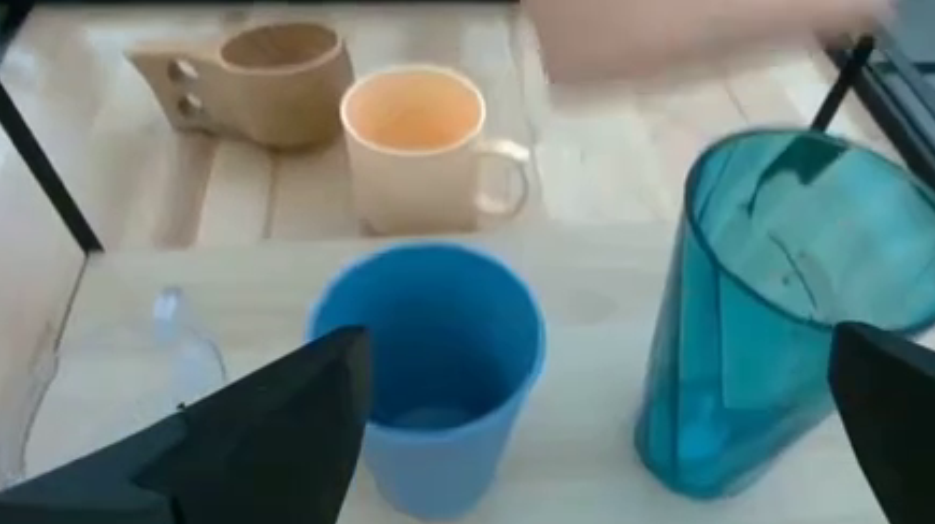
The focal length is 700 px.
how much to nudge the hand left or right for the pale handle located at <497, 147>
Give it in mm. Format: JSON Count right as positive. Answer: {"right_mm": -33}
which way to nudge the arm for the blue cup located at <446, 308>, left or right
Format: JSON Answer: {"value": "left"}
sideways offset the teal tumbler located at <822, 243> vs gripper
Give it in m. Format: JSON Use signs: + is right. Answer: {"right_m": 0.098}
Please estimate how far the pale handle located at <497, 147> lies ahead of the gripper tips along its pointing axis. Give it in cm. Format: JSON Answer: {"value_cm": 31.3}
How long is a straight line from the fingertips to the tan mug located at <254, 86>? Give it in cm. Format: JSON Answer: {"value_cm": 42.1}
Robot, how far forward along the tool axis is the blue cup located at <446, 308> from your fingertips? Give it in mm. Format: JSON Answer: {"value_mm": 160}
